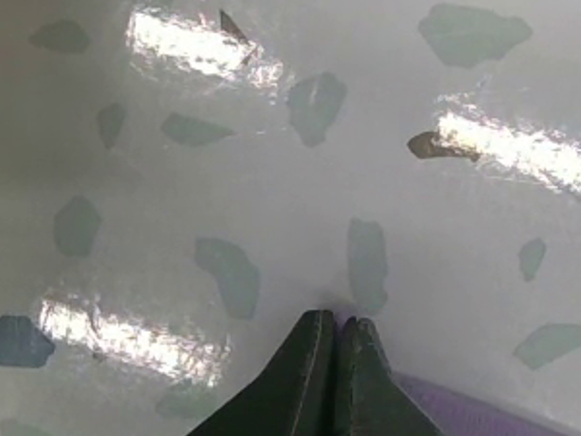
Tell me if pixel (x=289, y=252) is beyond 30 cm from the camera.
Nope.
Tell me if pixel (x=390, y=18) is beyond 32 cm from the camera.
Nope.
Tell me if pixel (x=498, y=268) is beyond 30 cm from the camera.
Nope.
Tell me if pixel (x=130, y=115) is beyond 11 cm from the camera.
Yep.
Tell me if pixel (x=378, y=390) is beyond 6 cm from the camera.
Yep.
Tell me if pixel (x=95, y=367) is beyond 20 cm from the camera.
Nope.
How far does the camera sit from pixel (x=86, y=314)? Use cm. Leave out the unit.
15.7
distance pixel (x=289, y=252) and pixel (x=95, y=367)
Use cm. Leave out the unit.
4.6
